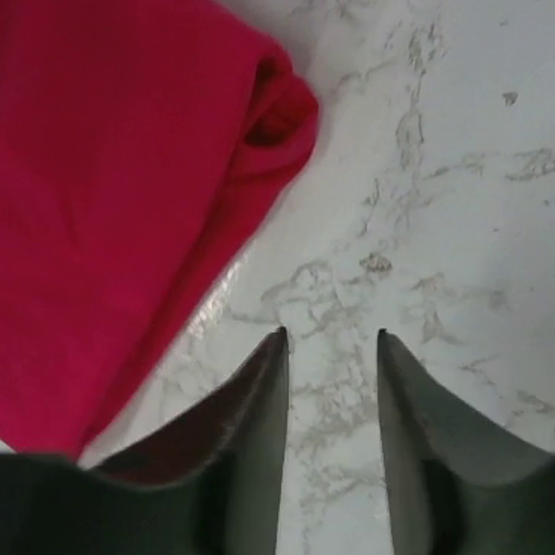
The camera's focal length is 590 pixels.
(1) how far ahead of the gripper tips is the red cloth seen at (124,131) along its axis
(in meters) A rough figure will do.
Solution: About 0.11 m along the axis.
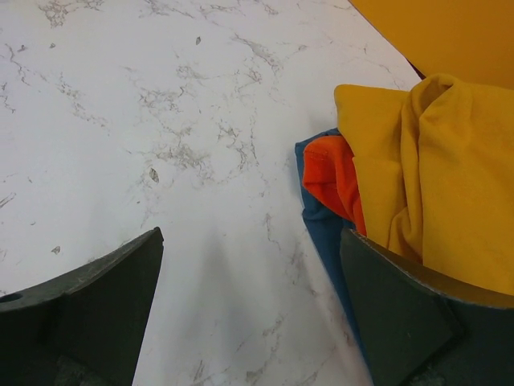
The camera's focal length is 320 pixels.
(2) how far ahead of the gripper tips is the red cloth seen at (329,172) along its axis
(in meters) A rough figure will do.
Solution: About 0.07 m along the axis.
